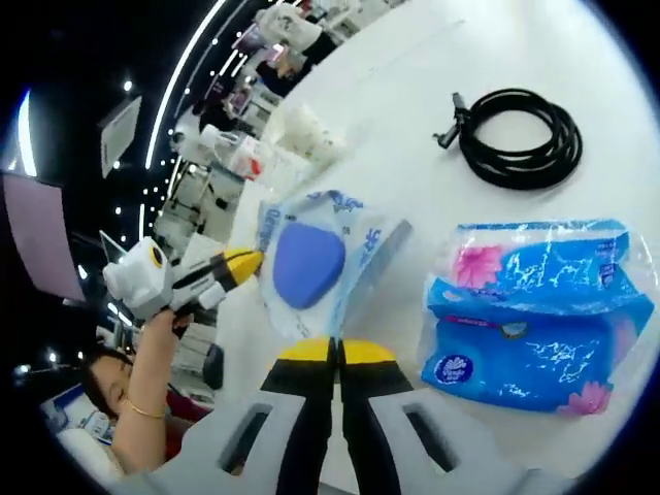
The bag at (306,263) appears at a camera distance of 17.9 centimeters.
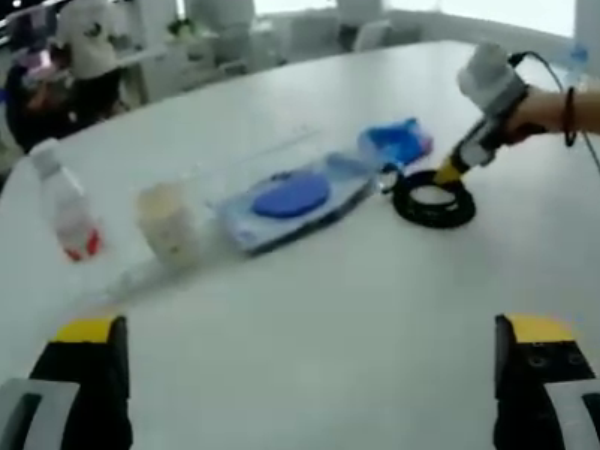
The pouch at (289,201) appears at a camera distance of 39.0 centimeters.
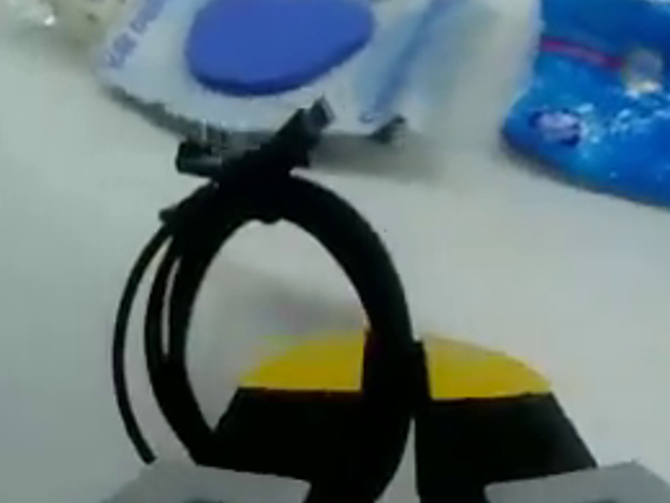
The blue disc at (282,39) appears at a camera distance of 25.2 centimeters.
